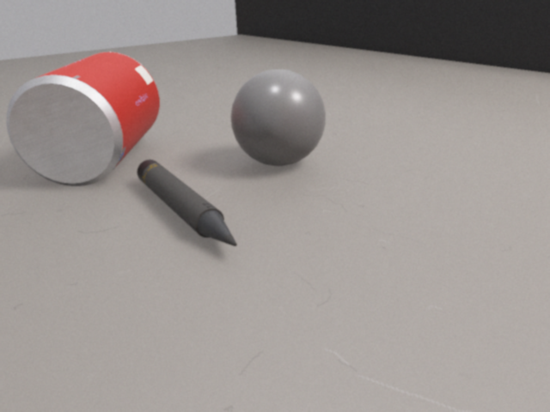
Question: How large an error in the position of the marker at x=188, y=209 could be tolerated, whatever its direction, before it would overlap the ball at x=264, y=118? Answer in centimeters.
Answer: 5 cm

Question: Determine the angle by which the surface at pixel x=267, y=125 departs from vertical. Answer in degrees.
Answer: 8°

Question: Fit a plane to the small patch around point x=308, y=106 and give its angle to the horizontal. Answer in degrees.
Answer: 64°

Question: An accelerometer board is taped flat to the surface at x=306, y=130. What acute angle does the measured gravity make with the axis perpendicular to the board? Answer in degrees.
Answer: 89°

